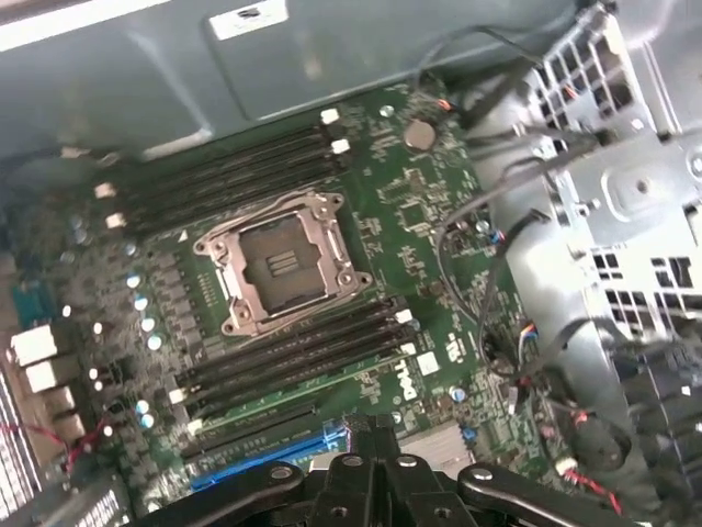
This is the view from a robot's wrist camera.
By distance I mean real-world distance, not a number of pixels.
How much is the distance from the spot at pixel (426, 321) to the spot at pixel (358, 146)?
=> Approx. 126 mm
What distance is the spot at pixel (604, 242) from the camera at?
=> Approx. 216 mm
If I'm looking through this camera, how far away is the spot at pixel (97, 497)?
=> Approx. 247 mm
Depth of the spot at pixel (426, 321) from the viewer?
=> Approx. 291 mm
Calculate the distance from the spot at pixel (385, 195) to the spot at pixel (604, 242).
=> Approx. 134 mm
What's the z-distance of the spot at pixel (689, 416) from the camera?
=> Approx. 225 mm
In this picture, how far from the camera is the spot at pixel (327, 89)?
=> Approx. 273 mm
